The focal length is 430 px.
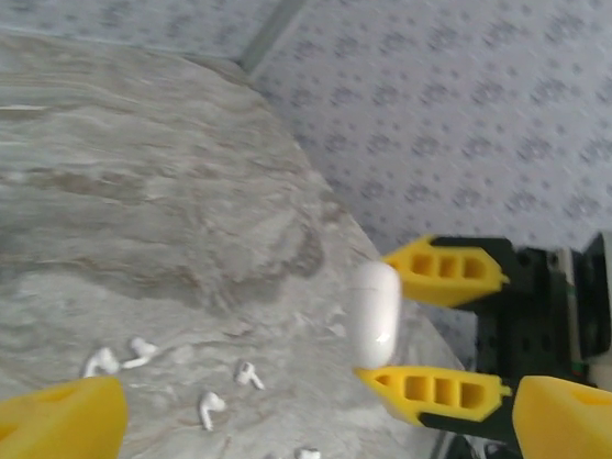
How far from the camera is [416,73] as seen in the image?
2.462ft

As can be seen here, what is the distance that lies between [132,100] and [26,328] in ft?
1.131

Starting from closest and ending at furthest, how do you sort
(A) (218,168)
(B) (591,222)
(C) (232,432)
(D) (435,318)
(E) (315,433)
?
(C) (232,432)
(E) (315,433)
(A) (218,168)
(B) (591,222)
(D) (435,318)

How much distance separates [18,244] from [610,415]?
0.415 metres

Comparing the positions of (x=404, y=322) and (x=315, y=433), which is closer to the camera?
(x=315, y=433)

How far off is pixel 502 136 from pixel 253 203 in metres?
0.424

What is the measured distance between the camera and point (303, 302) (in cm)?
56.7

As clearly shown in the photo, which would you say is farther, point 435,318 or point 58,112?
point 435,318

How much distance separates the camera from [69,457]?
0.074m

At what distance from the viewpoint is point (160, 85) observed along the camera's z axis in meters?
0.631

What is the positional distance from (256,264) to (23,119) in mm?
296

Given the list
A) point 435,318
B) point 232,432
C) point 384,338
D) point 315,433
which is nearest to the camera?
point 384,338

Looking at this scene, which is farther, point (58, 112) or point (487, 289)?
point (58, 112)

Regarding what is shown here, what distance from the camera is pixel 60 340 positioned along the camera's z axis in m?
0.341

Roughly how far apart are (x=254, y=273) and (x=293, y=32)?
536 millimetres

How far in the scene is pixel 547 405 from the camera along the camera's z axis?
0.081 m

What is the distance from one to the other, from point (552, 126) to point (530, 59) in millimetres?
108

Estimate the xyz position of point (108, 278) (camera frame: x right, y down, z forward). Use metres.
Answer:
(-0.185, 0.046, 0.400)

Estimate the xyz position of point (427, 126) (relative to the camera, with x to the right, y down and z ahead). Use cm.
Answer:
(21.5, -18.1, 76.2)

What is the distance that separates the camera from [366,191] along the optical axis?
84.7cm

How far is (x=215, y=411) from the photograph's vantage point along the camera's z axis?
1.297ft

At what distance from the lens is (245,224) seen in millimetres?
578

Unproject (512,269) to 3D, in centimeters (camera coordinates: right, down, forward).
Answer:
(9.0, 1.8, 18.7)
